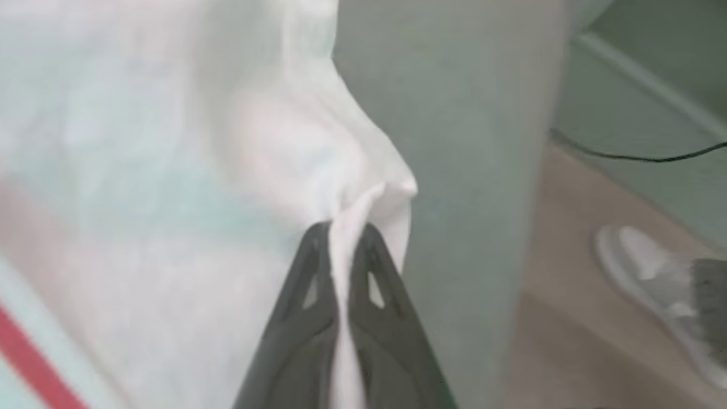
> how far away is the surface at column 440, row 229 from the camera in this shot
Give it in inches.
8.1 in
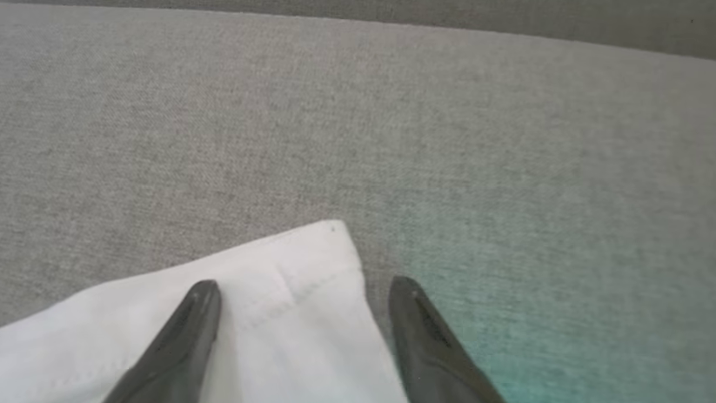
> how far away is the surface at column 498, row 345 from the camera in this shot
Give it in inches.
3.7 in
